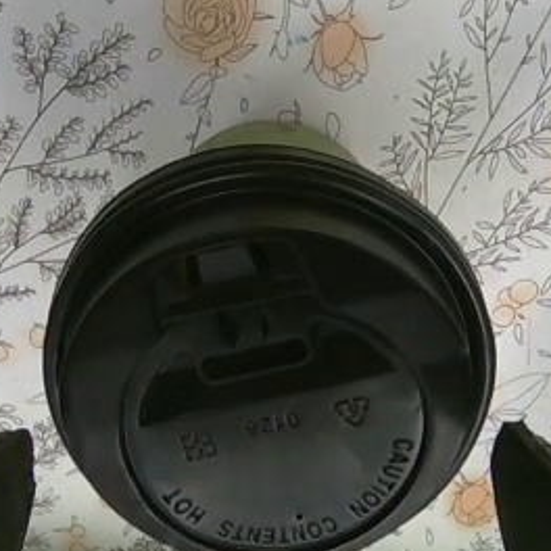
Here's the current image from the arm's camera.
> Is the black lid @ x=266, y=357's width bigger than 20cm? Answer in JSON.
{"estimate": false}
